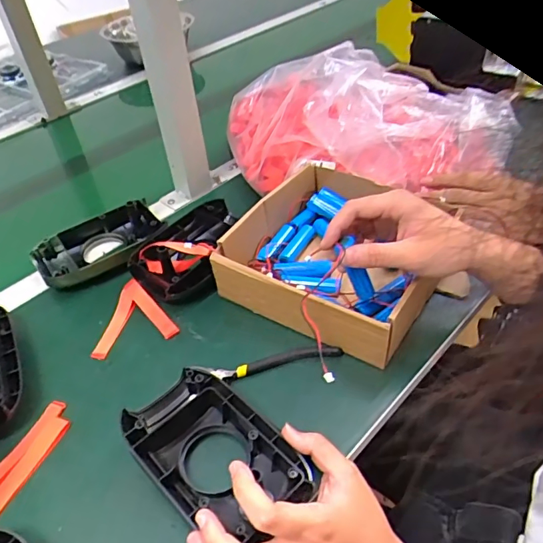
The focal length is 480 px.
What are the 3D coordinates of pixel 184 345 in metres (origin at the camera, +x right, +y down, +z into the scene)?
(-0.091, 0.077, 0.504)

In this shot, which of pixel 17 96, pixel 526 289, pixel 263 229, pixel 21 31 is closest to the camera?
pixel 526 289

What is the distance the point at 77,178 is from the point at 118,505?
2.252ft

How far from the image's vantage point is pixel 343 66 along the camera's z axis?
601 mm

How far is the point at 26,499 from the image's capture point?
40.0 centimetres

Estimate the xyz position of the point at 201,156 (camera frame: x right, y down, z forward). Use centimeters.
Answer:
(-10.1, -16.6, 69.3)

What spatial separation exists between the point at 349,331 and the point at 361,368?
4.8 centimetres

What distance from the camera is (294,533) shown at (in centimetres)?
32.7

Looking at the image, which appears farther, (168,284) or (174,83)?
(174,83)

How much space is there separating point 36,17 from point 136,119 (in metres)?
1.687

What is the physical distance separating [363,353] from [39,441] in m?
0.310

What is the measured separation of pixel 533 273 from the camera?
0.443 metres

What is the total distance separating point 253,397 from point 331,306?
0.118 m

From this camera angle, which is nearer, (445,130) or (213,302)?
(213,302)

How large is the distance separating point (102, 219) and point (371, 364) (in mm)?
383

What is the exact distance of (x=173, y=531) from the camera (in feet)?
1.231

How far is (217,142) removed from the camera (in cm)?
112.6

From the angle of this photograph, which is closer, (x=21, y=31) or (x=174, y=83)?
(x=174, y=83)

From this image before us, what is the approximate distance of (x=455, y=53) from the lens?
2.474ft

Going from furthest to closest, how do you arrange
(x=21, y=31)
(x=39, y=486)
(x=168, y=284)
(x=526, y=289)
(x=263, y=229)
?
(x=21, y=31), (x=263, y=229), (x=168, y=284), (x=526, y=289), (x=39, y=486)

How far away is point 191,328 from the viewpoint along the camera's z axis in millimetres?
520

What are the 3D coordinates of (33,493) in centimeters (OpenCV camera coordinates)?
(-19.9, 18.6, 40.3)

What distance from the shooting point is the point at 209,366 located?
0.483 meters
